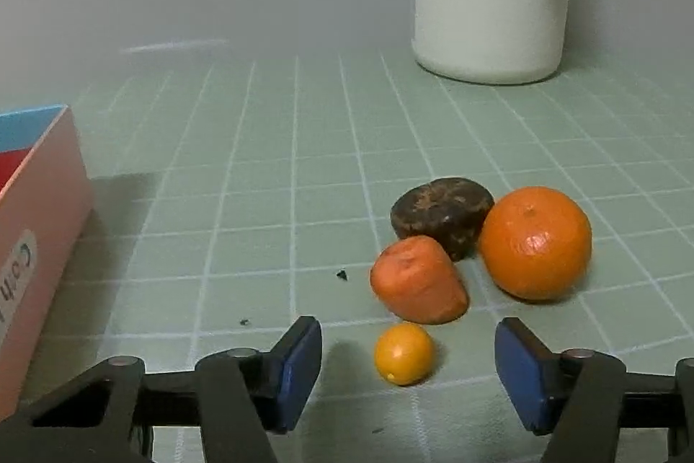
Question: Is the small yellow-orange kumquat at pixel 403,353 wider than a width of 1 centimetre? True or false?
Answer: True

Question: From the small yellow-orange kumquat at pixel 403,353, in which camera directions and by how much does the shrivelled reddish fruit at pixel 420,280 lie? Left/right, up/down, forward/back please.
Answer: Right 0.6 centimetres, up 1.9 centimetres, forward 2.5 centimetres

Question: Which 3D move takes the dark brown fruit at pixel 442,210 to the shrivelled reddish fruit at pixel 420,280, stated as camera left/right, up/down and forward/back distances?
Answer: Left 0.9 centimetres, down 2.4 centimetres, back 2.5 centimetres

